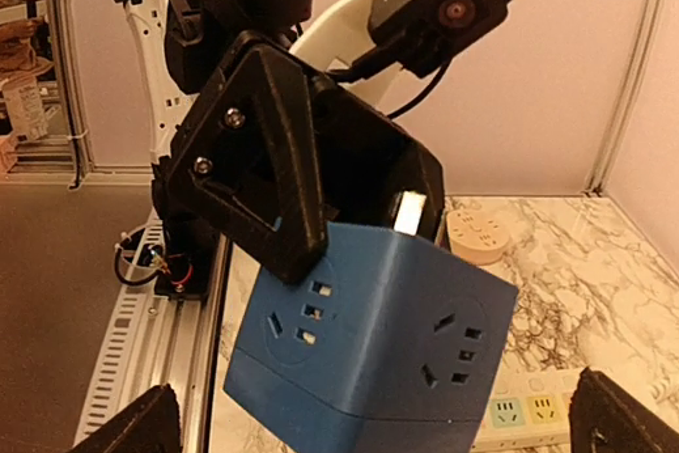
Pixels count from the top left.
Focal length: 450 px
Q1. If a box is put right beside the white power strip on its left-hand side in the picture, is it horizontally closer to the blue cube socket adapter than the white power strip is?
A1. yes

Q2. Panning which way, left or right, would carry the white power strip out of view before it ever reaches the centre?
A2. left

